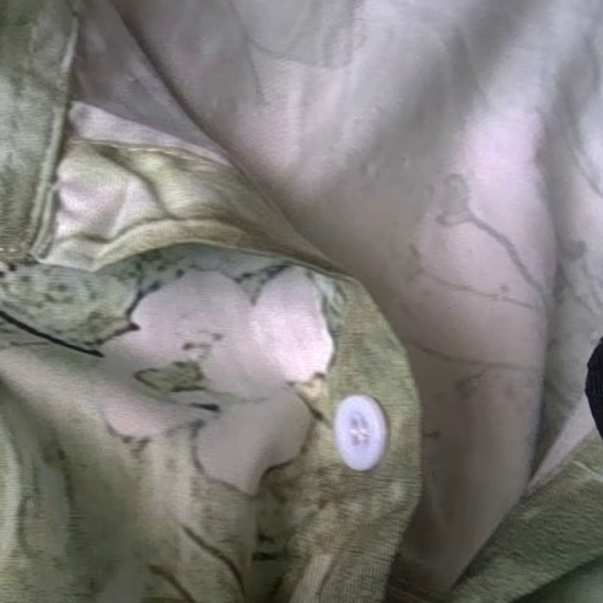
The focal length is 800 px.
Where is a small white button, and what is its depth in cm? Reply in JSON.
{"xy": [359, 432], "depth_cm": 12.4}
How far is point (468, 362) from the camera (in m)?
0.153
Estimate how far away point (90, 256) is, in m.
0.123
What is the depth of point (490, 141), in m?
0.162
